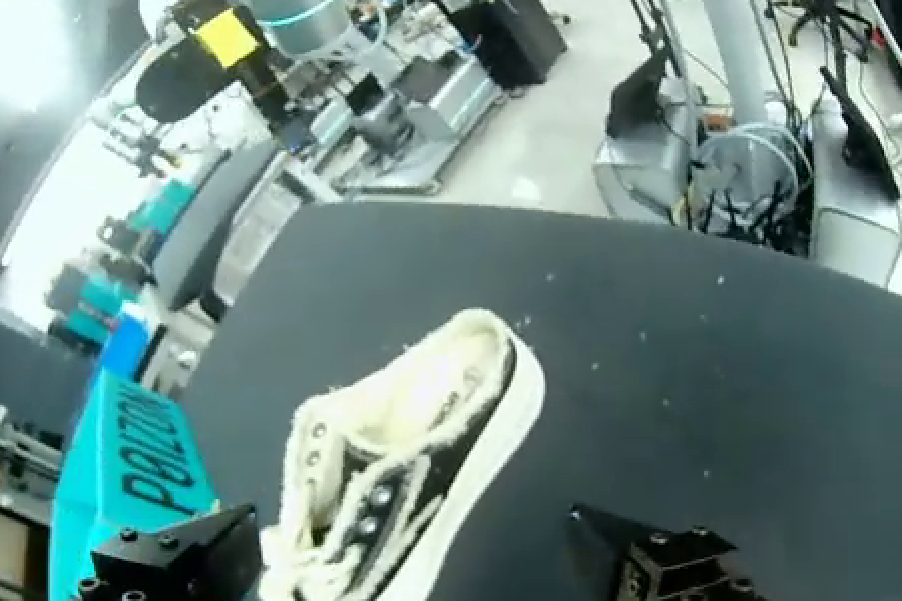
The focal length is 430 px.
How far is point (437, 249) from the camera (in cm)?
39.6
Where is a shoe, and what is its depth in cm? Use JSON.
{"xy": [391, 455], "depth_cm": 19.8}
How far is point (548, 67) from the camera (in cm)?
166.8
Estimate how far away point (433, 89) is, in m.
1.637
